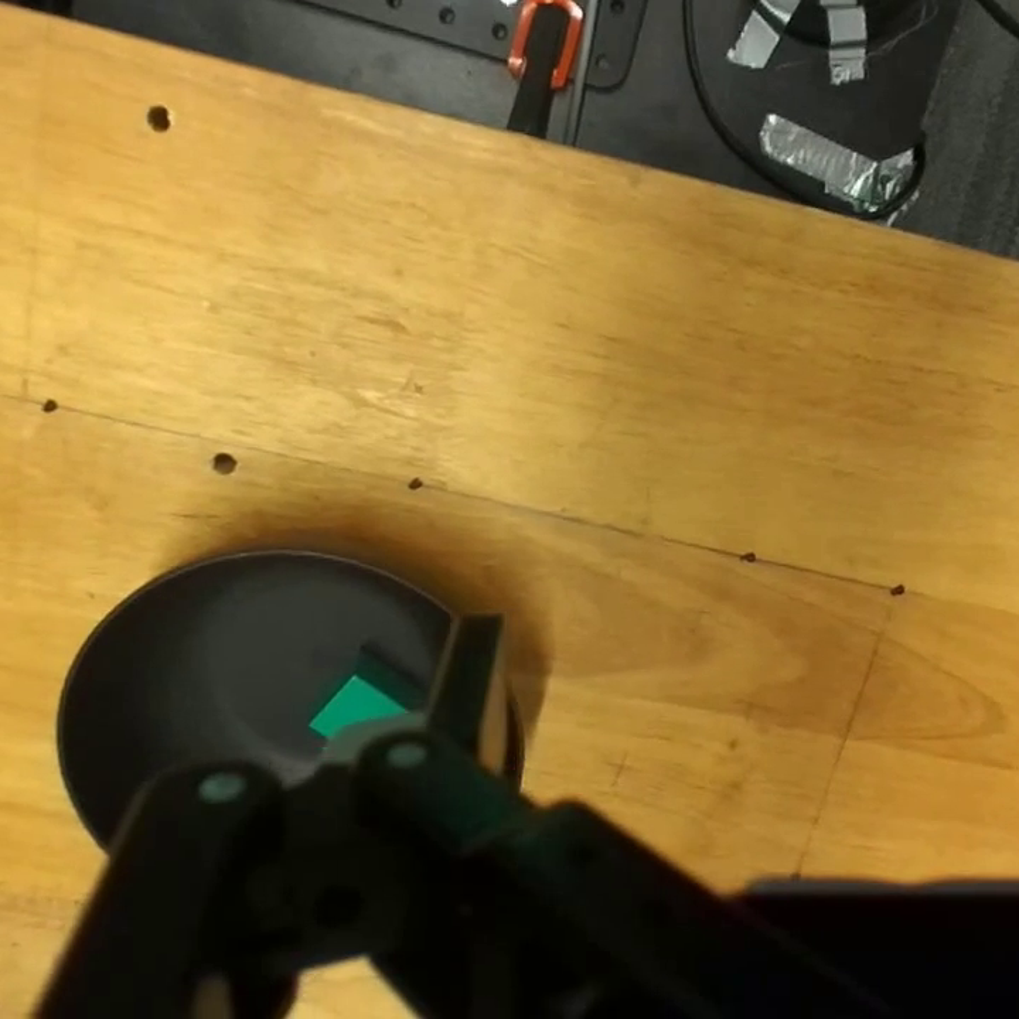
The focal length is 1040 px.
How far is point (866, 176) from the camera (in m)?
0.520
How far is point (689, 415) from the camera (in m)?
0.423
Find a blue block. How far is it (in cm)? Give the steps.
Position in the image: (358, 705)
Edges: (331, 741), (382, 691)
Size in the image = sqrt((382 - 331)^2 + (741 - 691)^2) = 71 px
True size ≈ 3.1 cm
Depth = focal length * true size / size in the image = 1040 * 3.1 / 71 = 45.4 cm
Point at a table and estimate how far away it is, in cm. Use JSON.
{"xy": [670, 382], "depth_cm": 41.9}
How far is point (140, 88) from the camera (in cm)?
37.8
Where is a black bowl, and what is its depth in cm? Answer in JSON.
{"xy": [190, 650], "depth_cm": 43.0}
